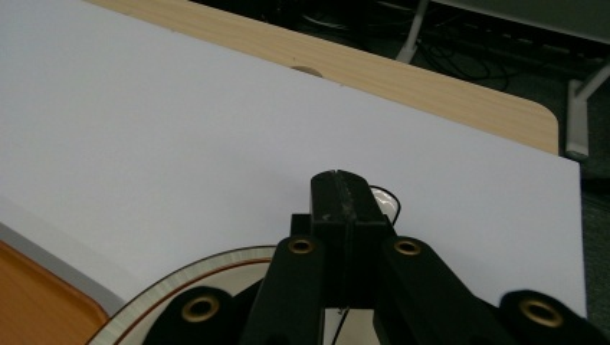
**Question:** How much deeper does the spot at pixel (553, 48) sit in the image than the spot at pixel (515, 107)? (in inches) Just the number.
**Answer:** 49.6

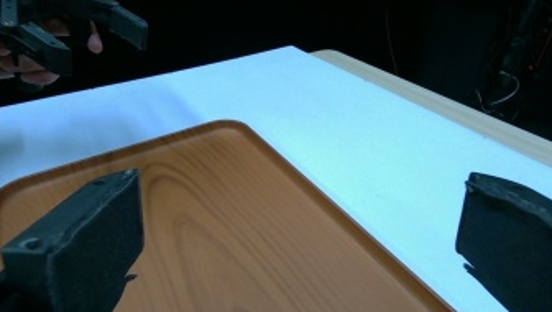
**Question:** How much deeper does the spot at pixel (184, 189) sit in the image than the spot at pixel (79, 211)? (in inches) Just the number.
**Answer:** 10.8

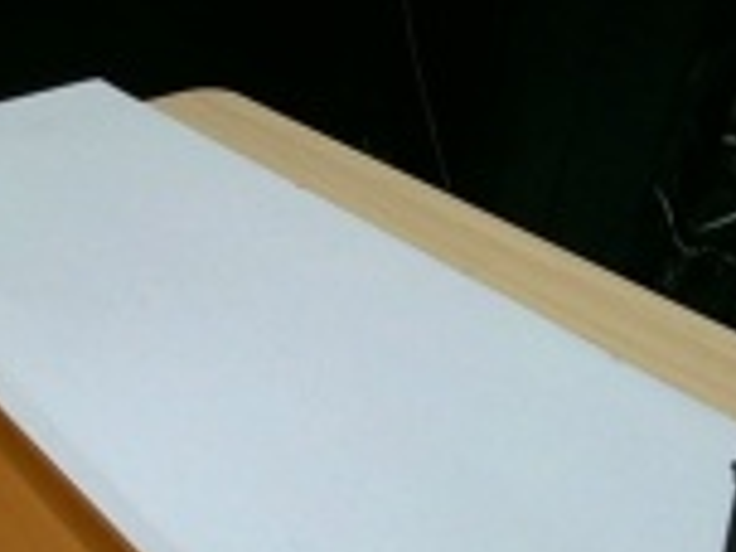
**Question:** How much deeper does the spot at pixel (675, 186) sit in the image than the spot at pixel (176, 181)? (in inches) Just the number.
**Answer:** 42.9

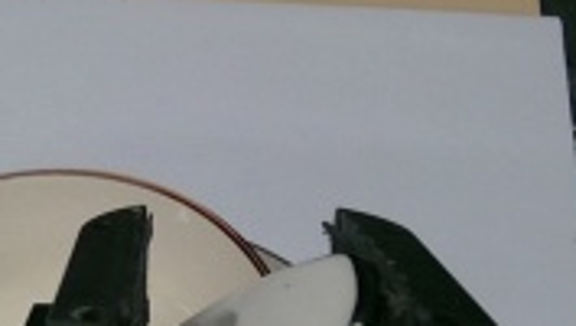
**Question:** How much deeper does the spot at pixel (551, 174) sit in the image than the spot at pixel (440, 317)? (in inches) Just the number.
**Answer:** 7.3

